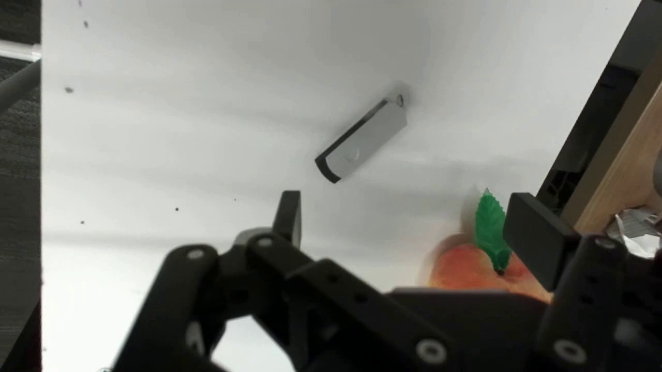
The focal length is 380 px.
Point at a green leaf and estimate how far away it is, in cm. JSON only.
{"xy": [491, 227], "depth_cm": 23.5}
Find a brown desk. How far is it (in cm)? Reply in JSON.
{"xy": [622, 175], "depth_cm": 39.6}
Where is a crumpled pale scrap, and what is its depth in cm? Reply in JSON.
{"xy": [639, 232], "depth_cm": 40.8}
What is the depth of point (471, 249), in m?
0.242
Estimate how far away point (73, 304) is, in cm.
21.2
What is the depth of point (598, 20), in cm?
22.0
